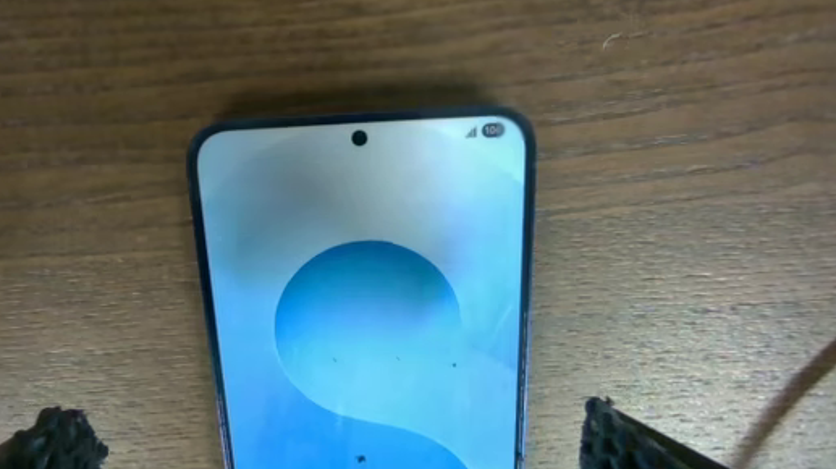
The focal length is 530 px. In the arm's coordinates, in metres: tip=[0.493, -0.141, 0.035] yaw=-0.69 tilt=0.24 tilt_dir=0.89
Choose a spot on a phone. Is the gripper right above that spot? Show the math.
Phone: at (364, 209)
Going straight down, the gripper lands at: (338, 366)
Offset right in the image ≈ 0.005 m
Offset up in the image ≈ 0.038 m
Image right, in the arm's axes = (cos(yaw), sin(yaw)) = (cos(-0.69), sin(-0.69)) = (0.771, -0.637)
Image up, in the arm's axes = (-sin(yaw), cos(yaw)) = (0.637, 0.771)
Move = offset right * image right + offset up * image up = 0.005 * (0.771, -0.637) + 0.038 * (0.637, 0.771) = (0.028, 0.026) m
New position = tip + move = (0.493, -0.141) + (0.028, 0.026) = (0.521, -0.115) m
Distance to move = sqrt(0.028^2 + 0.026^2) = 0.038 m
Lined up (within 0.02 m)? 0.038 >= 0.02, so no
